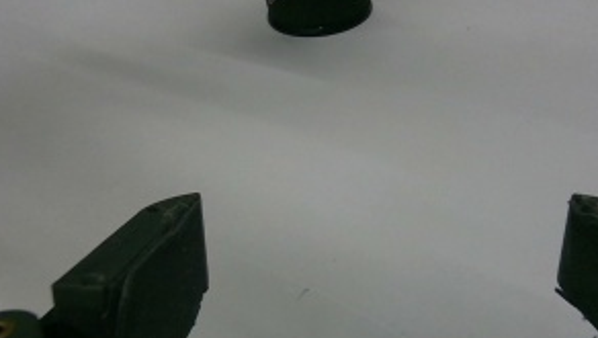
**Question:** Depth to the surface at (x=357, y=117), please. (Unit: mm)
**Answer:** 254

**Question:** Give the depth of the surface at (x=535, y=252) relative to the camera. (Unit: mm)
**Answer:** 171

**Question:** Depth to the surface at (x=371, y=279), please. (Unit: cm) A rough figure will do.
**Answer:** 18

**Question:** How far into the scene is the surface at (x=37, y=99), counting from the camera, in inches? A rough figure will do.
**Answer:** 13

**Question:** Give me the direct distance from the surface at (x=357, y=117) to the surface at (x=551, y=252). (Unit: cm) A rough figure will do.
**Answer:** 13

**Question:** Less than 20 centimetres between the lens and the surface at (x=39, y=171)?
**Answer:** no

